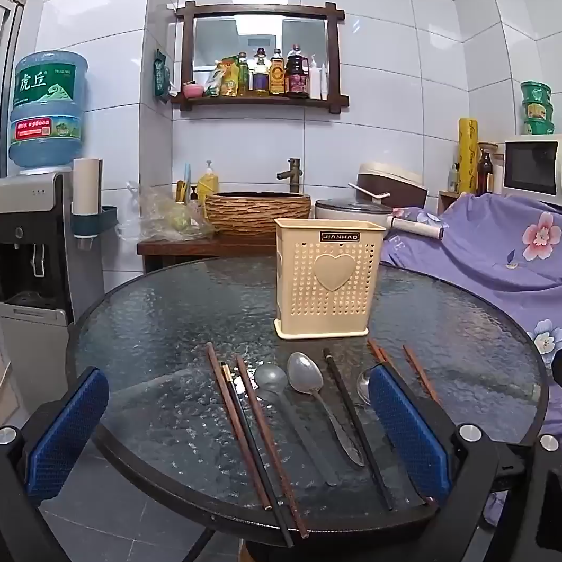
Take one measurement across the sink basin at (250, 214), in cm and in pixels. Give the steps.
Physical size ≈ 36.2 cm
Opposite edges: (205, 213), (309, 213)
Apparent size = 309 − 205 = 104 px
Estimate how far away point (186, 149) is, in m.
1.39
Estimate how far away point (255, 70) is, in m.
1.20
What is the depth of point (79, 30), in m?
0.88
